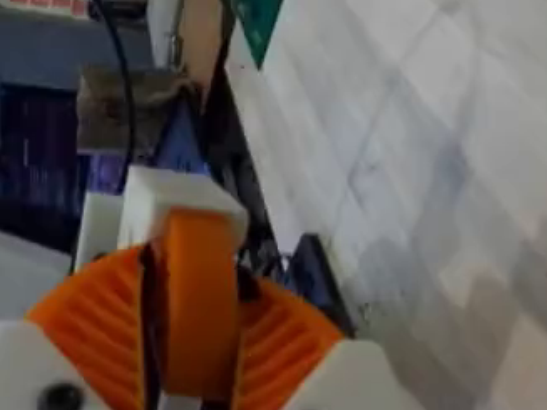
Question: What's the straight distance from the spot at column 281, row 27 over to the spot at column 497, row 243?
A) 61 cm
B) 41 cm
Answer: B

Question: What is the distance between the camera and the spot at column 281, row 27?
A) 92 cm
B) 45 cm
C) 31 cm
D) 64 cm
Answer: D

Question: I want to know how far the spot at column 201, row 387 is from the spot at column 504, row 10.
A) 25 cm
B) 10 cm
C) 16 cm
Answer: A

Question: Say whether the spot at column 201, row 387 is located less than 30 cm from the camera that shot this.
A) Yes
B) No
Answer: A

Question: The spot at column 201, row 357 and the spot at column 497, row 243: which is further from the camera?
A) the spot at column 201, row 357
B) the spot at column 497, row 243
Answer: B

